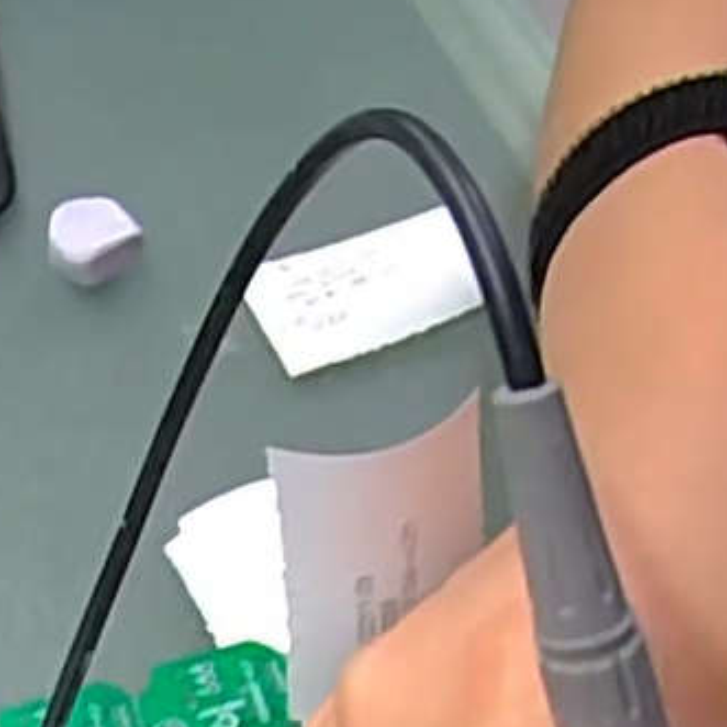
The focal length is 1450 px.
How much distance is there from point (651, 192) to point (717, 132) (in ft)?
0.060

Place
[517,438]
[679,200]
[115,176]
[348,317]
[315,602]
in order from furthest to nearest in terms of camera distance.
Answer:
1. [115,176]
2. [348,317]
3. [679,200]
4. [315,602]
5. [517,438]

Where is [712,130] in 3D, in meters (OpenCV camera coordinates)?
(0.065, -0.043, 0.270)

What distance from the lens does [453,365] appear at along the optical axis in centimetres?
32.9

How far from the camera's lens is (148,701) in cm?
23.9

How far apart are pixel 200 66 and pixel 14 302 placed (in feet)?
0.363

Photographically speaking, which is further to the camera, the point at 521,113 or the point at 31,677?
the point at 521,113

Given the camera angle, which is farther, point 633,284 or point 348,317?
point 348,317

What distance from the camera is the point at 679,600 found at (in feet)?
0.527

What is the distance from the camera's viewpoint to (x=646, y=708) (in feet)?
0.431

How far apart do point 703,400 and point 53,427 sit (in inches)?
5.92

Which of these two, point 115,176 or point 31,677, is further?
point 115,176

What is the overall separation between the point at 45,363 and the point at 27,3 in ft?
0.505

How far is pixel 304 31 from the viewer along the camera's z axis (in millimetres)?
419

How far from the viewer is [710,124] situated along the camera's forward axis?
27.2 centimetres

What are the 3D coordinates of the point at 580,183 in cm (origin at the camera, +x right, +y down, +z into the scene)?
(4.2, -3.5, 28.4)

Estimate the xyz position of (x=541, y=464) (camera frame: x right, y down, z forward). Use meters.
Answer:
(0.015, 0.009, 0.128)

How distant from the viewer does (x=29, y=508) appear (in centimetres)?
29.0

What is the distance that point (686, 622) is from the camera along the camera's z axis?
0.521 ft

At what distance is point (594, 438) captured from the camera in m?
0.206

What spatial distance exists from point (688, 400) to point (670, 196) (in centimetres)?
6.3

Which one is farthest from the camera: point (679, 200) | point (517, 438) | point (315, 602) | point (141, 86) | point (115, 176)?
point (141, 86)
